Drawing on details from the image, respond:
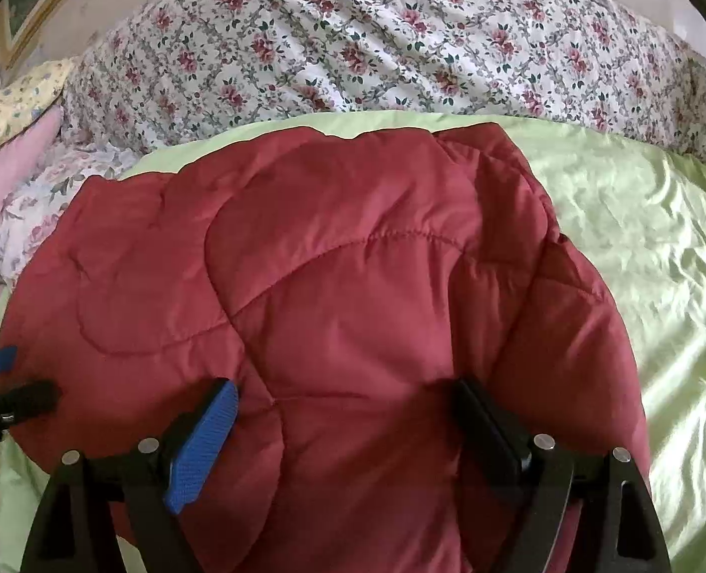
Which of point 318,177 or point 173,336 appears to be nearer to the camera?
point 173,336

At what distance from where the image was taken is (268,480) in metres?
0.086

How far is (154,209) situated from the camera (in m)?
0.203

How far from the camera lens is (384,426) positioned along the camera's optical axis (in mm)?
97

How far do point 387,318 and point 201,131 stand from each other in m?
0.575

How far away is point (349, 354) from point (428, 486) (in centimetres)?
5.3

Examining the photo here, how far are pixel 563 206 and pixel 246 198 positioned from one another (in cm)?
30.4

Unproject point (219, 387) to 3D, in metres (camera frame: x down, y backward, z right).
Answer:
(0.034, -0.093, -0.045)

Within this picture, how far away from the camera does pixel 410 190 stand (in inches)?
5.78

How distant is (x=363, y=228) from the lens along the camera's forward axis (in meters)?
0.137

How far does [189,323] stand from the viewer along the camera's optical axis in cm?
11.7

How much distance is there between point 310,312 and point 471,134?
181 millimetres

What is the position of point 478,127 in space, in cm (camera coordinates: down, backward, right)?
(-12.2, -19.9, 9.6)

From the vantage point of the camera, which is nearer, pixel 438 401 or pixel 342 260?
pixel 438 401

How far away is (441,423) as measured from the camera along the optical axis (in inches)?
3.78

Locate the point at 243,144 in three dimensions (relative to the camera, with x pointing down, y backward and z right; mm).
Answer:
(-114, -215, -86)

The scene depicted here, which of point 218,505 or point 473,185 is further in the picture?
point 473,185

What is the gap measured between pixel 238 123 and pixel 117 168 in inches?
12.54

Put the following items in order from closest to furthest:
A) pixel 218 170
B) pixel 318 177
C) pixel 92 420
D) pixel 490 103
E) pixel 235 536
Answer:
pixel 235 536, pixel 92 420, pixel 318 177, pixel 218 170, pixel 490 103

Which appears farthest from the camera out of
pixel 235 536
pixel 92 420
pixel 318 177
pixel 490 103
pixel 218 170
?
pixel 490 103

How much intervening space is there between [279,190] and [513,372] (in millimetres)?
145

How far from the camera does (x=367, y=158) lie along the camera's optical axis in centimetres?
16.3

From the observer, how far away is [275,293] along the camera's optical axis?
120 millimetres
